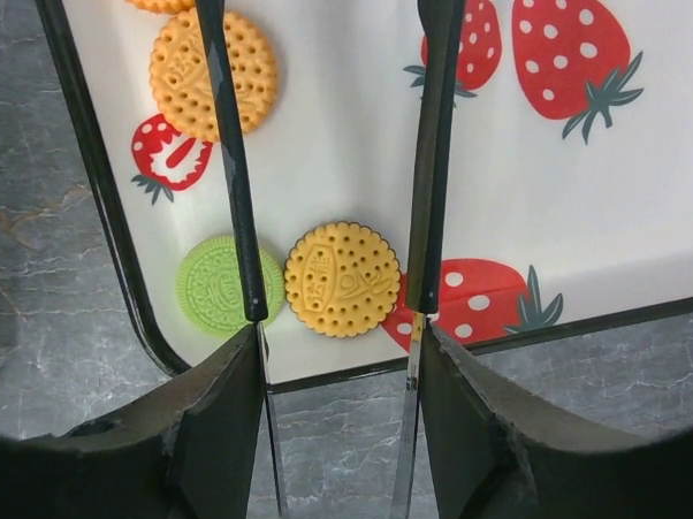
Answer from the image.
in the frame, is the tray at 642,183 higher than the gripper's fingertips Yes
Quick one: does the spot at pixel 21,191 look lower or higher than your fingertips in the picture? Higher
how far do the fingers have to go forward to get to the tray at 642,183 Approx. 85 mm
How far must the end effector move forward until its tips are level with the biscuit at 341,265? Approx. 54 mm
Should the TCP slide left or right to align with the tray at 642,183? Right
